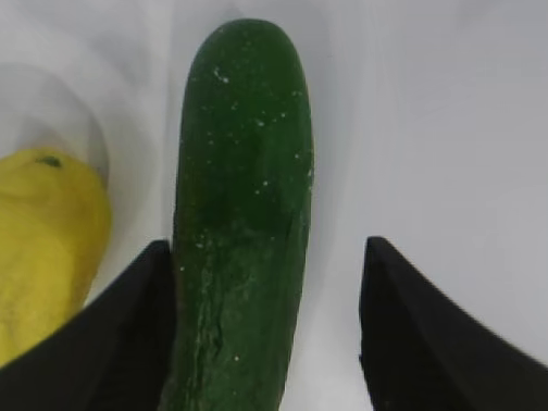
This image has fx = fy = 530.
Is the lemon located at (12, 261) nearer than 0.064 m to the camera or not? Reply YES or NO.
NO.
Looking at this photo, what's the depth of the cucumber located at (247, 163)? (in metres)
Estimated at 0.146 m.
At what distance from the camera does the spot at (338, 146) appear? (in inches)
Estimated at 7.4 in.
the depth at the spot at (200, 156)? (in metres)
It's roughly 0.146 m from the lens.
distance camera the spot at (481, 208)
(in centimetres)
19.8 cm or so.
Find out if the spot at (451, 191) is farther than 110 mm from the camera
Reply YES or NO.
YES.
